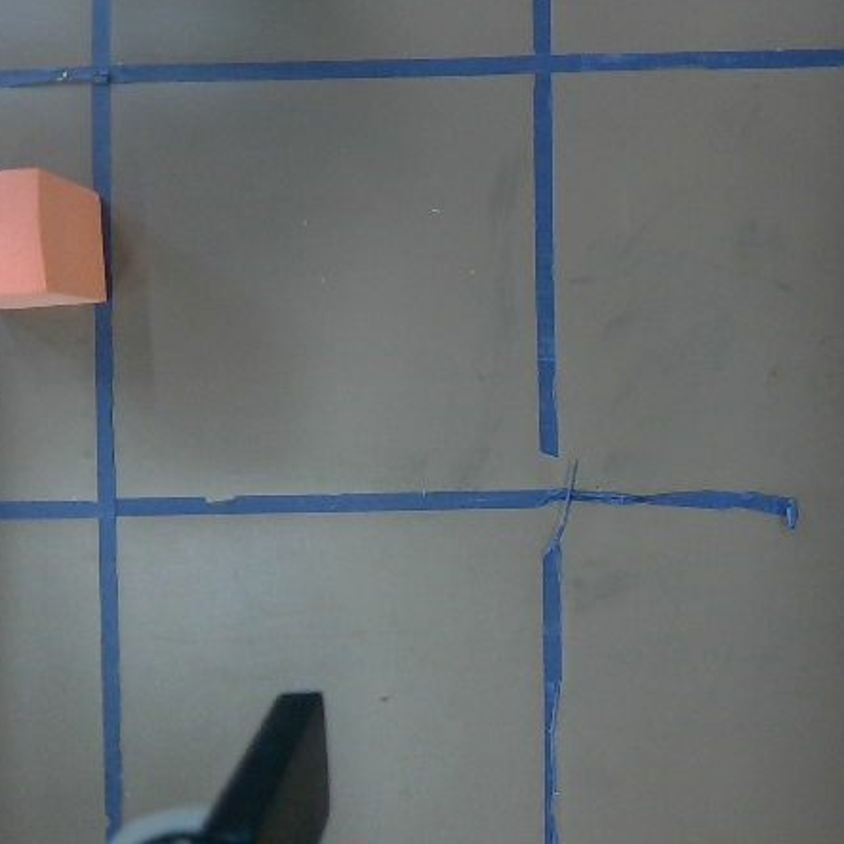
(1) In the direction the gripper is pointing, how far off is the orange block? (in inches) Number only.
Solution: 10.8
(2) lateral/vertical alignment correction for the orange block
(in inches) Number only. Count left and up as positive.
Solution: [10.3, 4.1]
